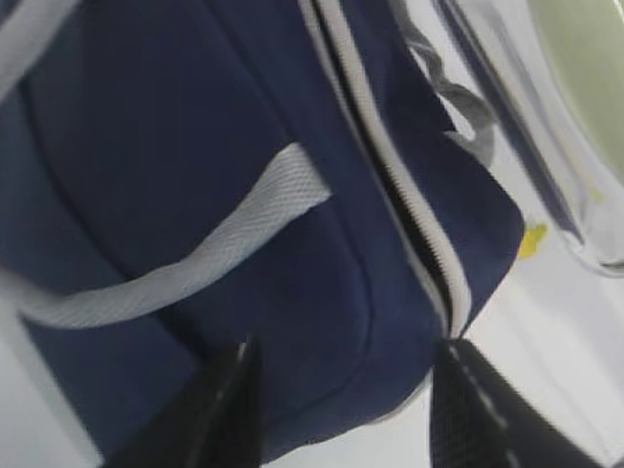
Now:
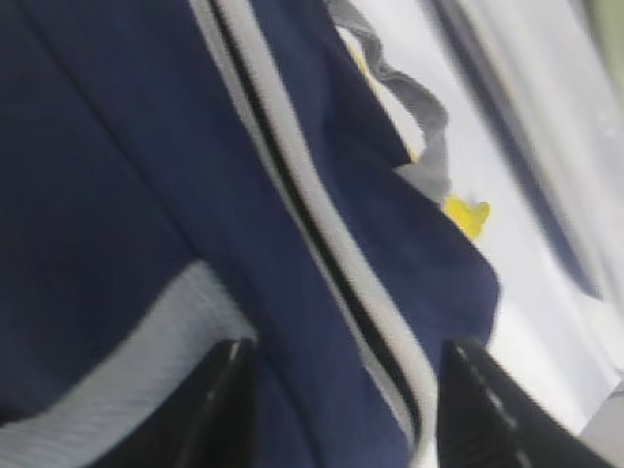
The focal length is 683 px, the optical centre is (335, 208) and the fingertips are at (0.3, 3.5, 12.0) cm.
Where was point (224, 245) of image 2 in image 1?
[312, 139]
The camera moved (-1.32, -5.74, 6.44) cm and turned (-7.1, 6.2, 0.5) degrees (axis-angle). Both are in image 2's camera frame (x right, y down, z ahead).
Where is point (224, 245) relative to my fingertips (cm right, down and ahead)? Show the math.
Same point in image 1: (312, 139)
Lens distortion: small
With the camera's turn undone = (312, 139) rotated by (7.1, -6.2, -0.5) degrees = (235, 51)
Disparity in y = 51 - 245 = -194 px
Pixels from centre = 51 - 208 = -157 px
Depth = (focal length * move down - pixels from centre * move ahead) / disparity = (683 * (-5.74) - (-157) * 6.44) / (-194) = (-3920.42 - (-1011.08)) / (-194) = -2909.34 / (-194) = 15.0 cm
Right of the camera = (x - centre x) * depth / focal length = (224 - 335) * 15.0 / 683 = -2.4 cm
Down from the camera = (y - centre y) * depth / focal length = (245 - 208) * 15.0 / 683 = 0.8 cm
Offset = (right, down, depth) - fingertips = (-2.4, 0.8, 15.0) - (0.3, 3.5, 12.0) = (-2.7, -2.7, 3.0) cm
If I closed now, would that point be between the fingertips? no
